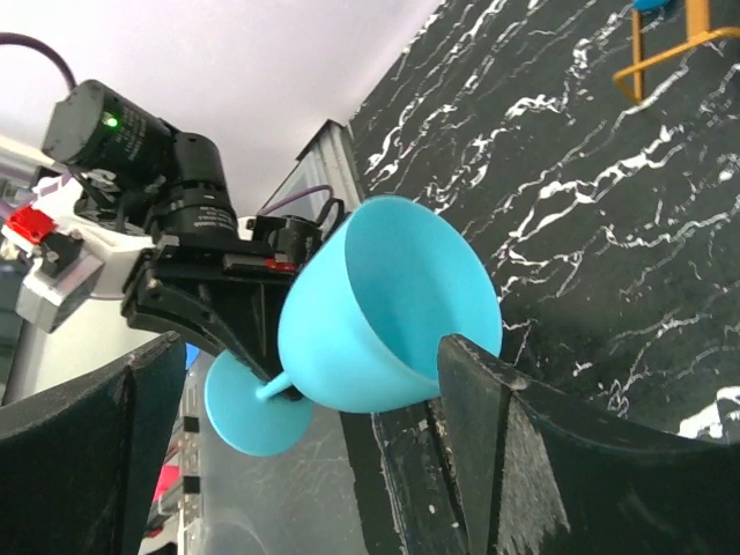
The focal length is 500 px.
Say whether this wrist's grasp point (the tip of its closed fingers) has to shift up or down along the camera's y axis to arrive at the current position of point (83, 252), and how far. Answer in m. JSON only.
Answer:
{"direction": "up", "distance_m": 0.033}

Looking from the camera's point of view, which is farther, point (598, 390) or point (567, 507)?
point (598, 390)

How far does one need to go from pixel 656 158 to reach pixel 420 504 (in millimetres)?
355

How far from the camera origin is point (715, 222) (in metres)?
0.35

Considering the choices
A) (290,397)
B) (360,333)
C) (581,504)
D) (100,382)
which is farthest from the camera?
(290,397)

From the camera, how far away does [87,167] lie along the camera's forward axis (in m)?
0.31

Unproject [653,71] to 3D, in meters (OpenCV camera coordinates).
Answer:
(0.224, -0.164, 0.412)

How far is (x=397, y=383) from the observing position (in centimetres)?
18.9

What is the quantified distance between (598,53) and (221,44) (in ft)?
1.53

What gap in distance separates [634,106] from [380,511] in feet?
1.41

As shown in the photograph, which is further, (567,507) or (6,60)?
(6,60)

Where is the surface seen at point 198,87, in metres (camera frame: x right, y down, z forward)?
(-0.246, -0.272, 0.700)

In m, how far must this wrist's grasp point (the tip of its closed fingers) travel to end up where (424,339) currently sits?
0.10

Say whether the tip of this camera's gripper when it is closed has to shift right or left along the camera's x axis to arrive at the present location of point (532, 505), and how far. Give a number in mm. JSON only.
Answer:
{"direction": "right", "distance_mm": 44}

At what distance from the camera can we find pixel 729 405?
12.44 inches

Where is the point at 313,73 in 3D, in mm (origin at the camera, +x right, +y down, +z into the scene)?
(-83, -297, 726)

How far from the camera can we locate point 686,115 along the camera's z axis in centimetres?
38.4

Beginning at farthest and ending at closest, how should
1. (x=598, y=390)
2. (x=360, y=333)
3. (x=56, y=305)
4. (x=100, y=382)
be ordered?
(x=598, y=390)
(x=56, y=305)
(x=360, y=333)
(x=100, y=382)

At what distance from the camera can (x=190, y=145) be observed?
359mm

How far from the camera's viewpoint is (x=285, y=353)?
0.767ft

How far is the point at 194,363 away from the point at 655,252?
2.712 feet

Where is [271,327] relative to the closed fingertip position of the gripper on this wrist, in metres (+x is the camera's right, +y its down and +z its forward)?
(-0.048, 0.014, 0.180)

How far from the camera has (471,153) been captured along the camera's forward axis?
1.784ft

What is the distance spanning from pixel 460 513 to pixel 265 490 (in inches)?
13.05

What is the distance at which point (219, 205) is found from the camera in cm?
34.2

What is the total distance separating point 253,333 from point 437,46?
0.49 m

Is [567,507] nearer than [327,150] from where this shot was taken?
Yes
